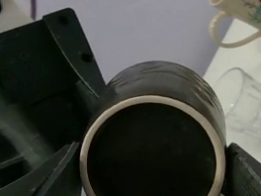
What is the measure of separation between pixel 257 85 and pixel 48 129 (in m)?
0.343

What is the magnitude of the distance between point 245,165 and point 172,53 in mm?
756

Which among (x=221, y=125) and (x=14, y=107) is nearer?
(x=221, y=125)

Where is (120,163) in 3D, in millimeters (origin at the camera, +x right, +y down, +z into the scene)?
(-3, 22, 130)

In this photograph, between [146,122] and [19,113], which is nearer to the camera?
[146,122]

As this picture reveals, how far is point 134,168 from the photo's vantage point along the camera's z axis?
12.9 cm

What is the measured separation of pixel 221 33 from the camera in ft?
2.783

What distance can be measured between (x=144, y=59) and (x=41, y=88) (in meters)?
0.621

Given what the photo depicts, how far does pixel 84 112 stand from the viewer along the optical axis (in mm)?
246

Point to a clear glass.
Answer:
[253, 106]

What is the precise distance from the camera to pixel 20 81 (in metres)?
0.234

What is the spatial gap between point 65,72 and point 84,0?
0.588 meters

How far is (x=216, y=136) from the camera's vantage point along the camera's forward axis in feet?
0.396

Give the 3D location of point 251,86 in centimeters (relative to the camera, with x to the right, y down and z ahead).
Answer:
(15.8, -1.5, 49.7)

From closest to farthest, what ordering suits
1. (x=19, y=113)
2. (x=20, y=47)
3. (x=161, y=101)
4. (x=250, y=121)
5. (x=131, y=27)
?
(x=161, y=101) → (x=19, y=113) → (x=20, y=47) → (x=250, y=121) → (x=131, y=27)

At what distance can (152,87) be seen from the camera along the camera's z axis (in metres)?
0.128

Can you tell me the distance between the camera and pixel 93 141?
12.7 centimetres

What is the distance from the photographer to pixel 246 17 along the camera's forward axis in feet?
1.802
